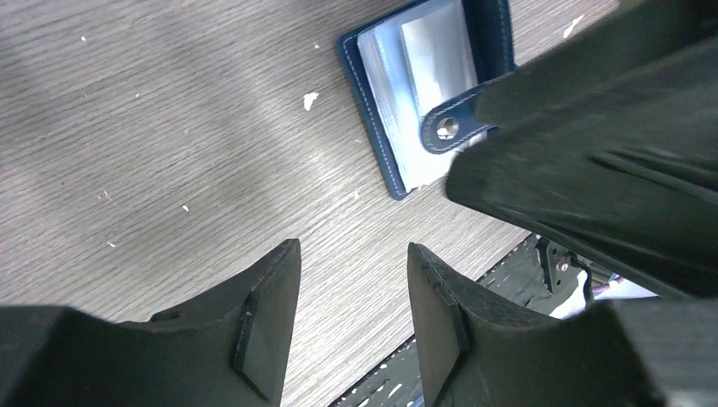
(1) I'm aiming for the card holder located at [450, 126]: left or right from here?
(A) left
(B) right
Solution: (B)
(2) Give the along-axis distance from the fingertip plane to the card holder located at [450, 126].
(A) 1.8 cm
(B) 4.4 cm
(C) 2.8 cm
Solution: (B)
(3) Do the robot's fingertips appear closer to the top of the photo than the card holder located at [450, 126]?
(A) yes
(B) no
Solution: (B)
